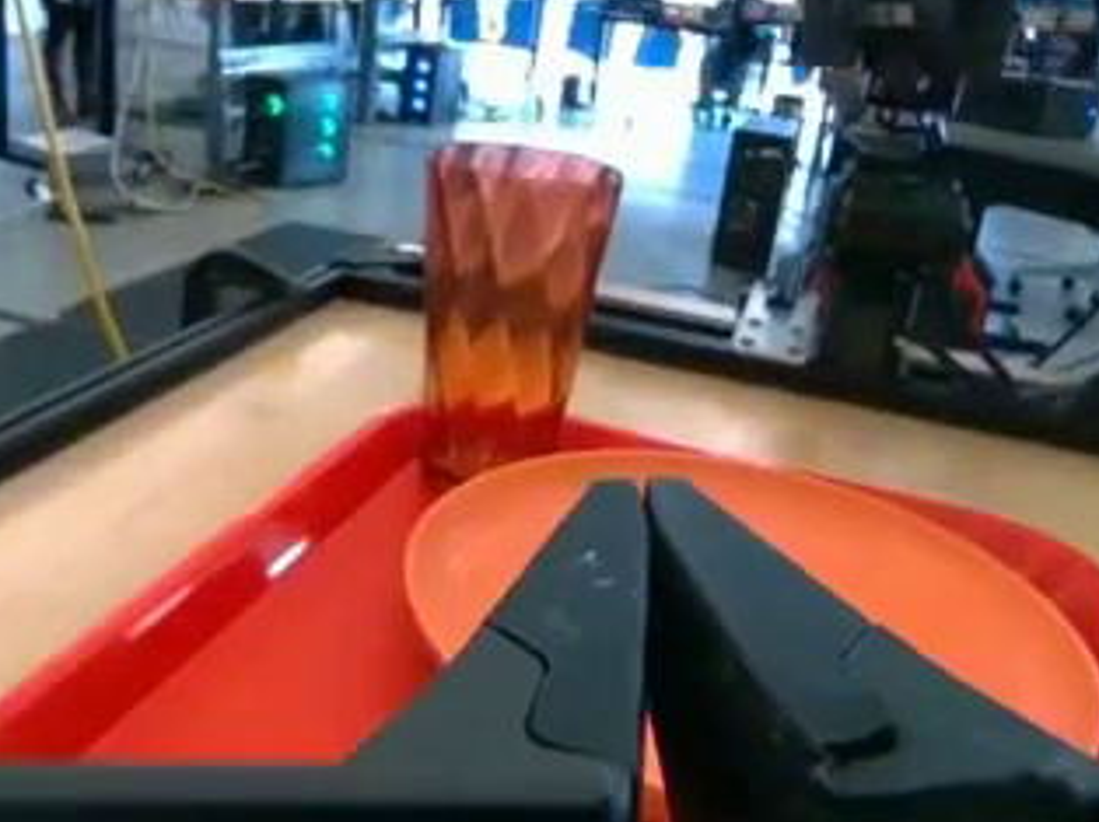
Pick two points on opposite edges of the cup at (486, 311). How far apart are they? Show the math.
True size ≈ 7.2 cm
Edges: (429, 306), (586, 320)
Size in the image = √((586 − 429)² + (320 − 306)²) = 158 px
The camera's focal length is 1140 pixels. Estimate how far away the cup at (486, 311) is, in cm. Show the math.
Depth = focal length × true size ÷ size in the image = 1140 × 7.2 ÷ 158 = 51.9 cm
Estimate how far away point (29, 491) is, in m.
0.486
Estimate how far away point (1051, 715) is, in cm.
38.2
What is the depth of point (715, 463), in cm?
51.9
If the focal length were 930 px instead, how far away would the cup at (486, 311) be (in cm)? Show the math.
Depth = focal length × true size ÷ size in the image = 930 × 7.2 ÷ 158 = 42.4 cm
